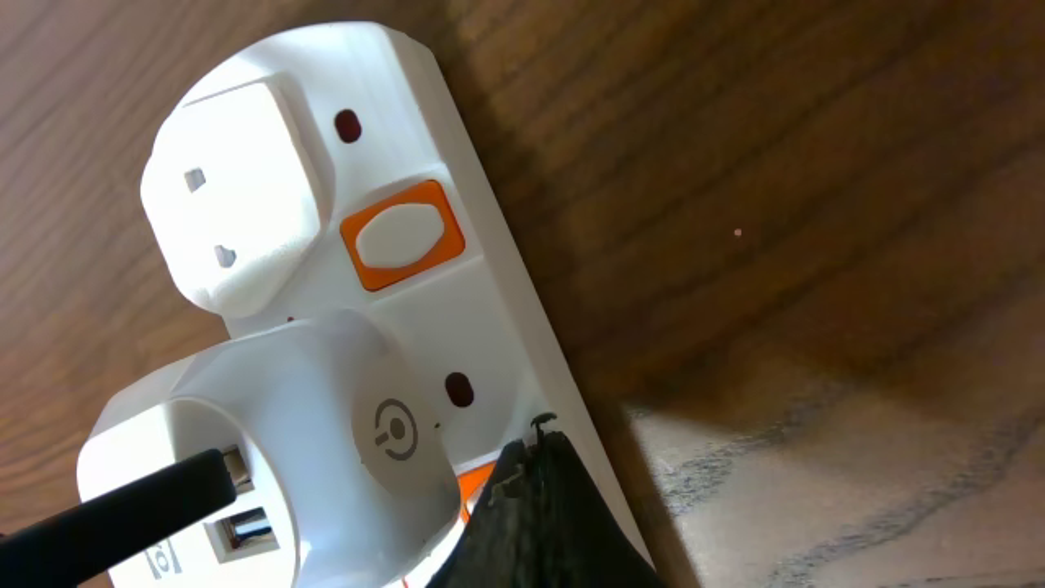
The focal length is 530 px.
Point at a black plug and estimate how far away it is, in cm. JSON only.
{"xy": [121, 502], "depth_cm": 6.6}
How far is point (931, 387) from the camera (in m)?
0.092
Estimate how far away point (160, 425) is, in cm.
8.6
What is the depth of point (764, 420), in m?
0.104
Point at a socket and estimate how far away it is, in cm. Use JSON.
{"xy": [489, 311], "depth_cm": 10.3}
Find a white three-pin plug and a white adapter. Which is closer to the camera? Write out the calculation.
White three-pin plug: pixel (229, 206), depth ≈ 11.3 cm
White adapter: pixel (353, 433), depth ≈ 7.7 cm
Compare the depths: 7.7 < 11.3
Answer: white adapter
